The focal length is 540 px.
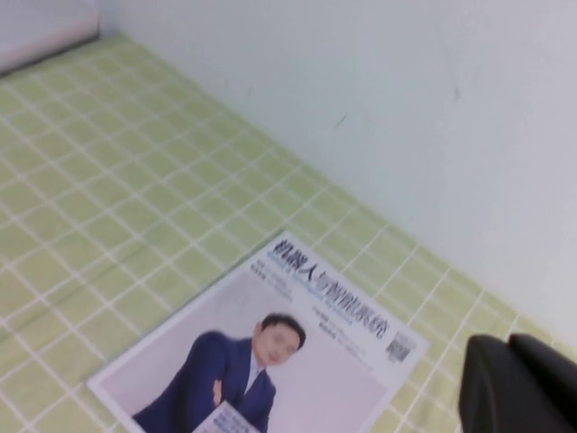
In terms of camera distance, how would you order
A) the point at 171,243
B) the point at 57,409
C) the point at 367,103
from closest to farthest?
1. the point at 57,409
2. the point at 171,243
3. the point at 367,103

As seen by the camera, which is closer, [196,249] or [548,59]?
[548,59]

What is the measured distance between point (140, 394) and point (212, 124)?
0.42 m

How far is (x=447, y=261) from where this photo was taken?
710 mm

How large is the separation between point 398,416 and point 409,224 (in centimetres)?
26.7

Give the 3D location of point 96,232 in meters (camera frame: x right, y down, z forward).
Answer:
(-0.205, 0.001, 0.596)

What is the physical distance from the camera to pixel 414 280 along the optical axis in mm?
675

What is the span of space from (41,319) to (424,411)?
38.4 centimetres

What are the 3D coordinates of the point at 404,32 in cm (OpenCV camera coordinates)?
(12.6, -20.8, 57.2)

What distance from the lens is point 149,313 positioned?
21.50 inches

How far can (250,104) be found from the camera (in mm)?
780

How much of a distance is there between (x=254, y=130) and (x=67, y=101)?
0.26 m

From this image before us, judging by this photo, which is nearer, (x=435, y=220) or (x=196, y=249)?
(x=196, y=249)

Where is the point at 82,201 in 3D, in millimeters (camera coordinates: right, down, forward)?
(-229, -34, 621)

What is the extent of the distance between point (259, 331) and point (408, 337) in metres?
0.17

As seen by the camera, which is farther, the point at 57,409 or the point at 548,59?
the point at 548,59

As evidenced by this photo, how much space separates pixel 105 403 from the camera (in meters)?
0.47

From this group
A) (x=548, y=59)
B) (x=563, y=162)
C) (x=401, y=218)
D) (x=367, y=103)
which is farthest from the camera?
(x=401, y=218)

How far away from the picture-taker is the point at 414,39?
0.57 m

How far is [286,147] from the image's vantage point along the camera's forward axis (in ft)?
2.56

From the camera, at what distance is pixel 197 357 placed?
523mm

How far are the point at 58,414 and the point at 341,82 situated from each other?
1.539 feet

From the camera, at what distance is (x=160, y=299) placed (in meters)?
0.56
